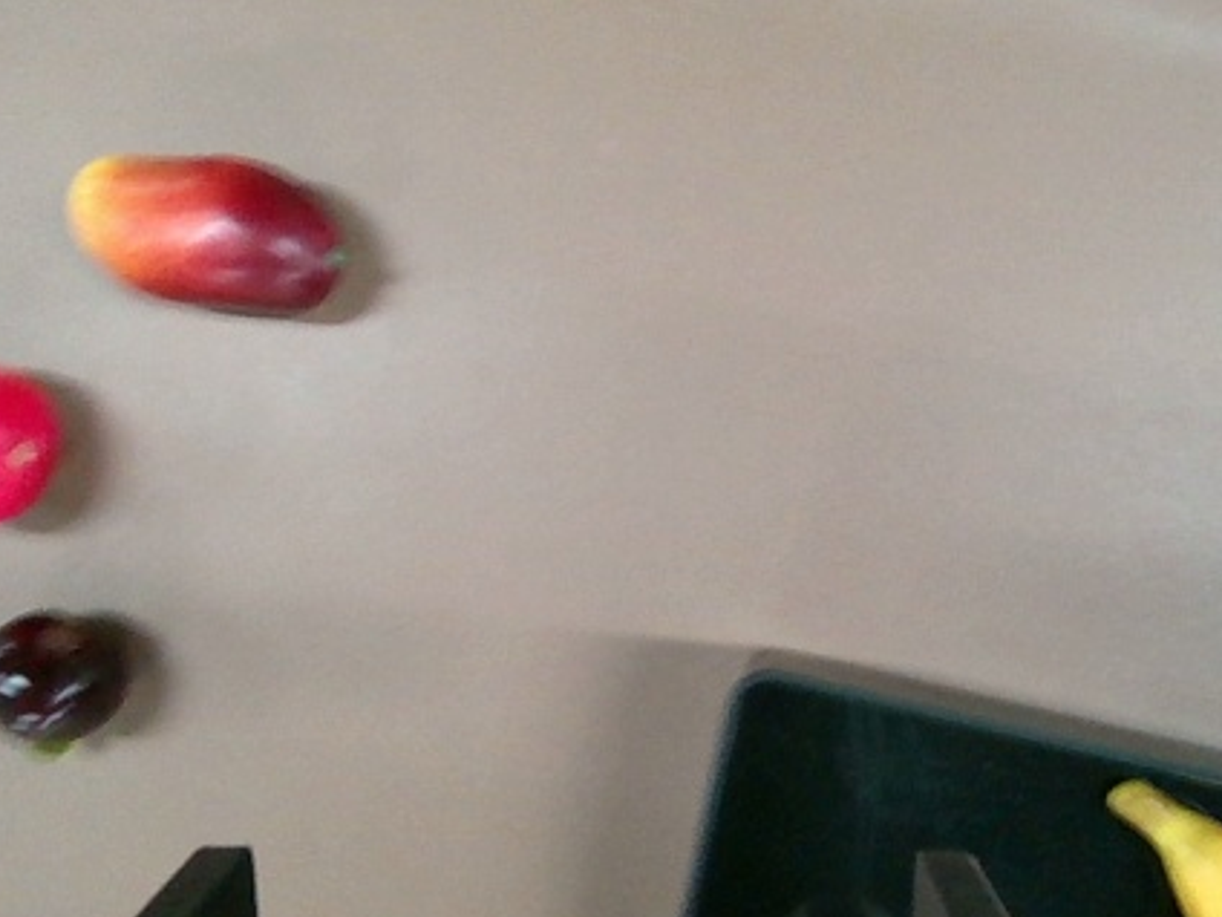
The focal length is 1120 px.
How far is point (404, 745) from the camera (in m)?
0.517
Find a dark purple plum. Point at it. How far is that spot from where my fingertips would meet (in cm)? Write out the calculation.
Where the fingertips would meet: at (584, 910), depth: about 16.4 cm
Dark purple plum: at (50, 676), depth: about 47.7 cm
Ahead = object depth - fingertip depth = 47.7 - 16.4 = 31.3 cm
Right of the fingertips: about -25.0 cm
Down from the fingertips: about 1.9 cm
Straight-line distance = sqrt(ahead^2 + right^2 + down^2) = sqrt(31.3^2 + (-25.0)^2 + 1.9^2) = 40.1 cm
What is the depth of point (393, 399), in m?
0.511
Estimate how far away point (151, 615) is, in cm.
52.5
